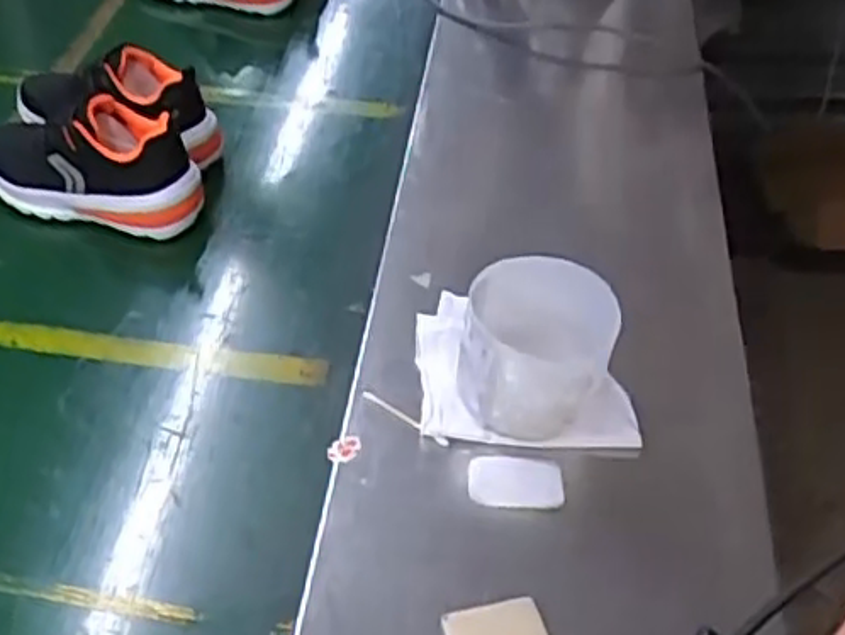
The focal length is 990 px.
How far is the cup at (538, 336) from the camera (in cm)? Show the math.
Edges: (538, 256), (538, 441)
Actual span ≈ 12.1 cm
Apparent span = 441 - 256 = 185 px
Distance from the camera = focal length * actual span / apparent span = 990 * 12.1 / 185 = 64.8 cm
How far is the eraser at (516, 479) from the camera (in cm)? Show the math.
Edges: (467, 480), (563, 483)
Actual span ≈ 6.0 cm
Apparent span = sqrt((563 - 467)^2 + (483 - 480)^2) = 96 px
Distance from the camera = focal length * actual span / apparent span = 990 * 6.0 / 96 = 61.9 cm
